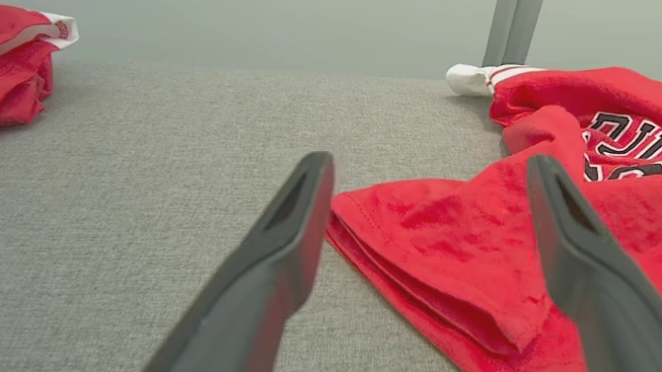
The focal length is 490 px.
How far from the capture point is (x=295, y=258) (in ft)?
0.275

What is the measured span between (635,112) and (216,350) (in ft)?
1.155

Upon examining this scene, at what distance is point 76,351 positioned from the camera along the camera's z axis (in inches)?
8.13

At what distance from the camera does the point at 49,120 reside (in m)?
0.335

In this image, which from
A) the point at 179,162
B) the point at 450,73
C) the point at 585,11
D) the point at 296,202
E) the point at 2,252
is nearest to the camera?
the point at 296,202

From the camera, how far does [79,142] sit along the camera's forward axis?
1.032 ft

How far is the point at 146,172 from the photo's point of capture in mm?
293

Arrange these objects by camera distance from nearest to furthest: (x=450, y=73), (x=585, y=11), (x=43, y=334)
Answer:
(x=43, y=334), (x=450, y=73), (x=585, y=11)

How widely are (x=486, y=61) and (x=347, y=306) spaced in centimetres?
59.8

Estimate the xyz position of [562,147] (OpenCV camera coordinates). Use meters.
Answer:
(0.120, -0.020, 0.235)

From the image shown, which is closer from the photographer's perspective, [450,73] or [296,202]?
[296,202]

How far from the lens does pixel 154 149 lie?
0.311 metres

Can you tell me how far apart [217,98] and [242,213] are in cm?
13.7

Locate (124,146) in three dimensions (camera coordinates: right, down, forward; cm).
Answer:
(-12.3, -2.5, 31.2)

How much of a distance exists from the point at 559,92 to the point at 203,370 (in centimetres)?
32.0

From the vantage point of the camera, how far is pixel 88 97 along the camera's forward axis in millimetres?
365

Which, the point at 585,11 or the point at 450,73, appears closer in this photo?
the point at 450,73

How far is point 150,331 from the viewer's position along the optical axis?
0.213m

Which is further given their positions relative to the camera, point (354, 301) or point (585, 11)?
point (585, 11)

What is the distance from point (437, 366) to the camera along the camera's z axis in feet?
0.654

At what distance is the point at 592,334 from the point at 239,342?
0.181ft

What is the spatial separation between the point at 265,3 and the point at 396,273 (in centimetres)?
55.1

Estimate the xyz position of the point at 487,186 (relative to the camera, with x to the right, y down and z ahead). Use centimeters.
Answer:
(7.9, 0.0, 23.4)
